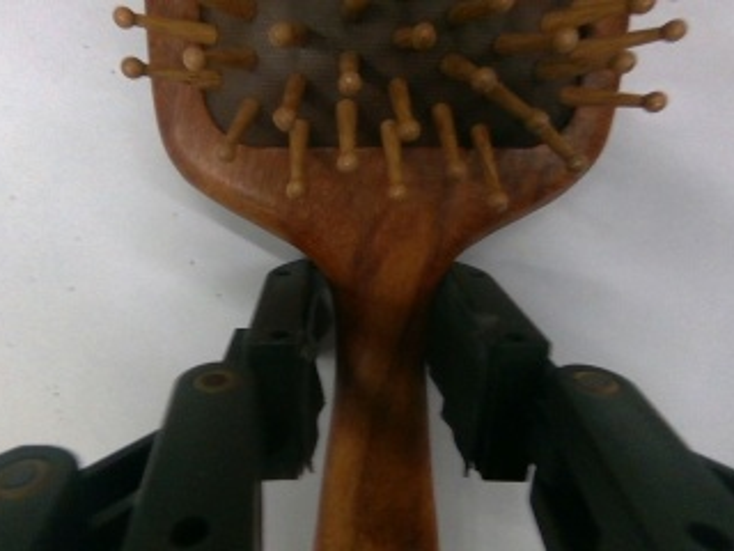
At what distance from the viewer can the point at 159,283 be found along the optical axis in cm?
9.8

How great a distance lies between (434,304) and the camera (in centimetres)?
8.4

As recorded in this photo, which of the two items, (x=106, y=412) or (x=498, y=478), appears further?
(x=106, y=412)

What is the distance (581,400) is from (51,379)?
0.327ft

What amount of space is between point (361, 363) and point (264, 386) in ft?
0.07

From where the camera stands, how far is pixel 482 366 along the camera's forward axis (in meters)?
0.07

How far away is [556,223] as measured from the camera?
10.7cm

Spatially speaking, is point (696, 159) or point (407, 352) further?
point (696, 159)

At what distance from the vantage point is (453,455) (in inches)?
4.55

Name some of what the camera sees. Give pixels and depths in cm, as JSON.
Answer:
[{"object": "handle", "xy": [379, 216], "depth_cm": 7.8}]

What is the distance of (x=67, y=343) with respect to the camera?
98 mm

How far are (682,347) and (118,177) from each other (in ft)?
0.41

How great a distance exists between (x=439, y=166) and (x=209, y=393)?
4.5cm

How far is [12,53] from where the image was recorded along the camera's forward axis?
0.283 ft

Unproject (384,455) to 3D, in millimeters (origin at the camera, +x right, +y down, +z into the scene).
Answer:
(3, 31, 86)

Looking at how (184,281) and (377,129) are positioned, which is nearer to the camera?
(377,129)

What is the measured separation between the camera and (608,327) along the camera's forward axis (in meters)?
0.11

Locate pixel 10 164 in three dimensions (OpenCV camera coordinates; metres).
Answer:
(-0.069, -0.022, 0.090)
